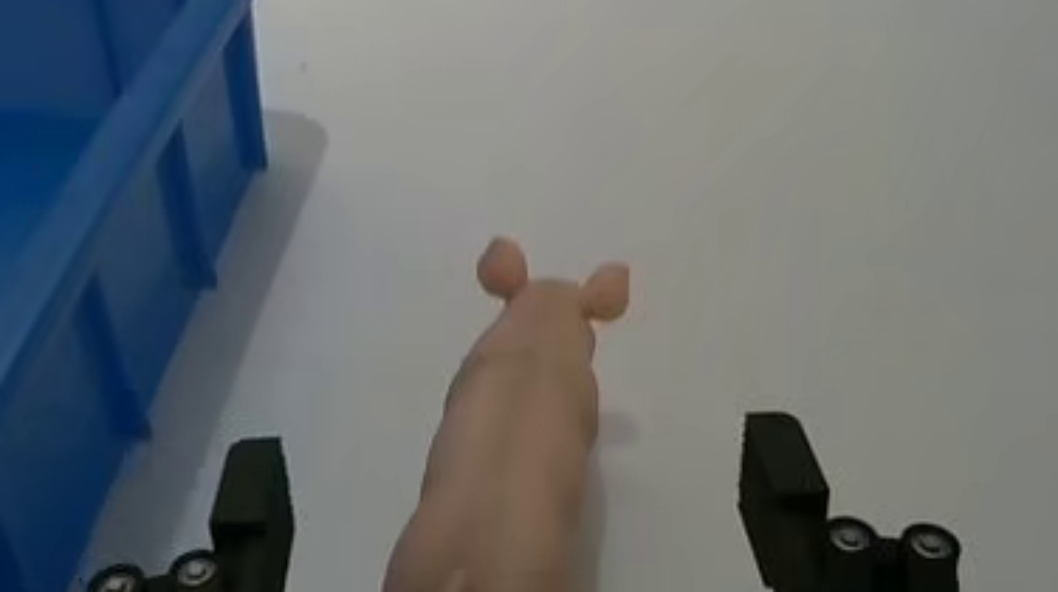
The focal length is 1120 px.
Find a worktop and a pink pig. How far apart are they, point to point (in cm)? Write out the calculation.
Worktop: pixel (1050, 145), depth ≈ 33.2 cm
Pink pig: pixel (503, 432), depth ≈ 18.5 cm
Offset across the image ≈ 17.5 cm
Depth offset = 33.2 − 18.5 = 14.7 cm
Straight-line distance = √(offset across the image² + depth offset²) = √(17.5² + 14.7²) = 22.9 cm
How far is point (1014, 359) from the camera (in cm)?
27.0
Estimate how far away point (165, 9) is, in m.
0.296
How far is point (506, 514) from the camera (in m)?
0.172
